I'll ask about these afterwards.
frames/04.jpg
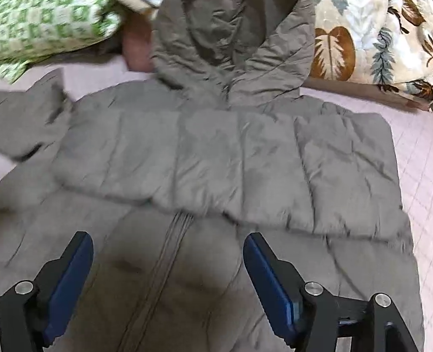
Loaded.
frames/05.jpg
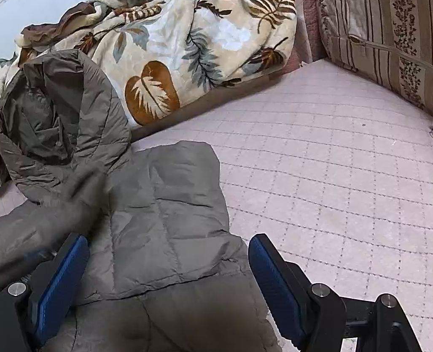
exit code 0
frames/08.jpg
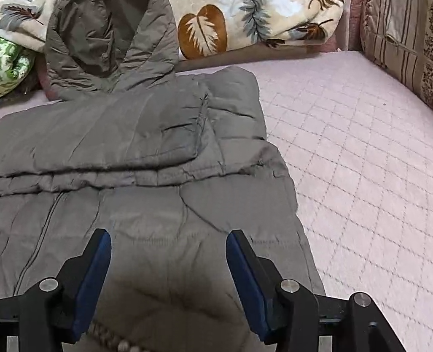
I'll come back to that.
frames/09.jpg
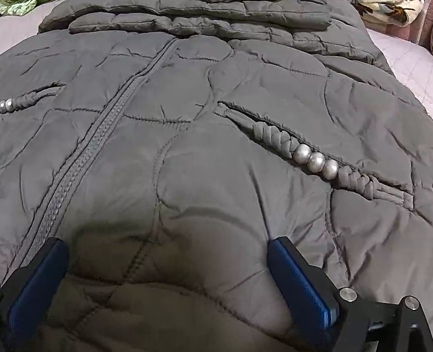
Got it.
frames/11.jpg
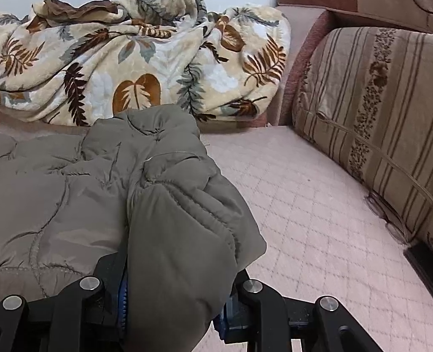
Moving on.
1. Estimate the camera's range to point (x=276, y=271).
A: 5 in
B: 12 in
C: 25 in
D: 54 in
B
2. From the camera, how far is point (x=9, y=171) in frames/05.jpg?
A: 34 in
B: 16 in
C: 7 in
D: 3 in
B
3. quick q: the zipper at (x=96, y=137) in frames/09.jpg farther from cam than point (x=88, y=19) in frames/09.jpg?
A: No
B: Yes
A
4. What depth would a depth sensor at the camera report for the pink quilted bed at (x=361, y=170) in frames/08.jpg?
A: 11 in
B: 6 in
A
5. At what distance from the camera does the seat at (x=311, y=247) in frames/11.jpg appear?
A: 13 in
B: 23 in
A
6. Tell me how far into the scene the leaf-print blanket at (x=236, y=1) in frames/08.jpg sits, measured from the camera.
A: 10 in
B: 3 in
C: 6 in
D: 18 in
D
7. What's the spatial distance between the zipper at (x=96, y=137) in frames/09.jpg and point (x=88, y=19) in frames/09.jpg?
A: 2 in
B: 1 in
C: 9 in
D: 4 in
C
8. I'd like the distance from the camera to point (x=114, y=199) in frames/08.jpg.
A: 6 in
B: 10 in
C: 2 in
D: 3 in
B
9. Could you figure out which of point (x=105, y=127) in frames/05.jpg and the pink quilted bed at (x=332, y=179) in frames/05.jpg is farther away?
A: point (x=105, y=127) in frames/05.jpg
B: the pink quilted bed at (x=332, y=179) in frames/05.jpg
A
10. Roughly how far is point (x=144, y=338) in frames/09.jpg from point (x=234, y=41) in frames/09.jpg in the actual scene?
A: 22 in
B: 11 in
B
